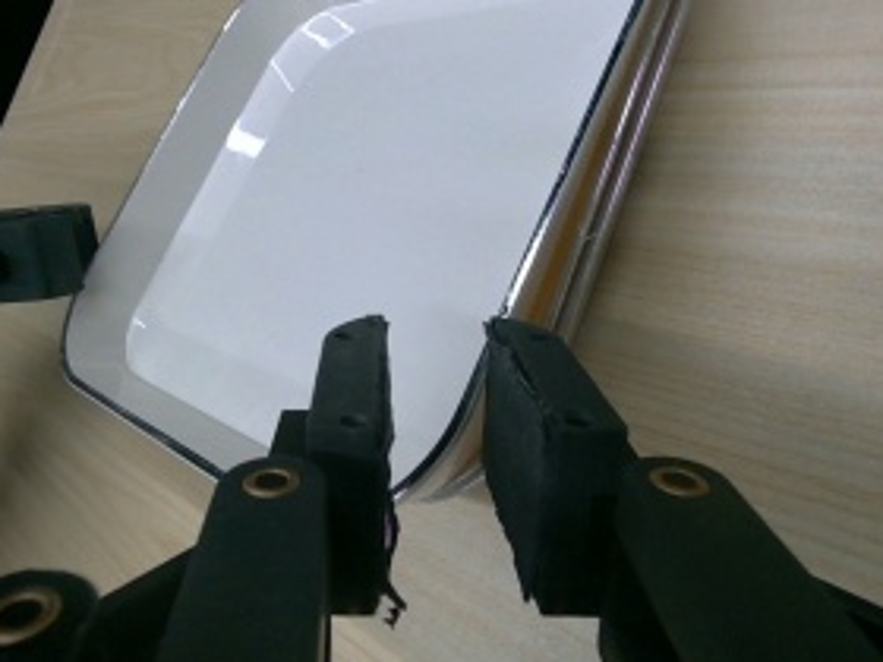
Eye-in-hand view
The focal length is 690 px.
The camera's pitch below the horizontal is 52 degrees.
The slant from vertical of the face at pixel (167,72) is 90 degrees.
